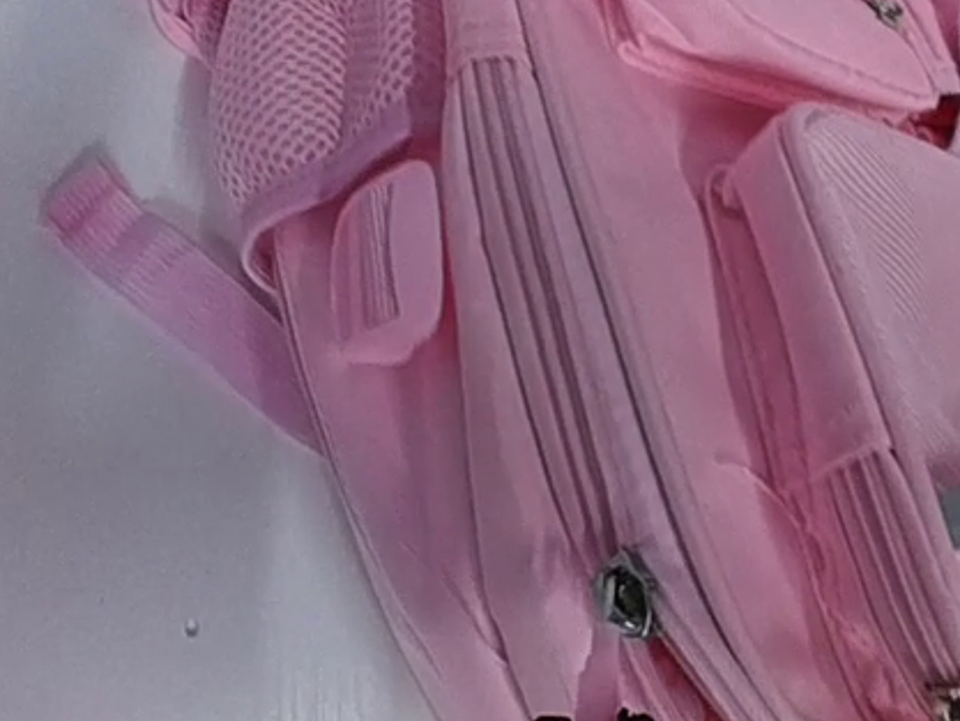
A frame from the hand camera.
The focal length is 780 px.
(1) Of the two, the bag at (643, 132) and the metal zip slider at (622, 588), which one is farther back?
A) the metal zip slider B) the bag
Solution: B) the bag
(2) longest dimension the metal zip slider at (622, 588)
Solution: 1.2 cm
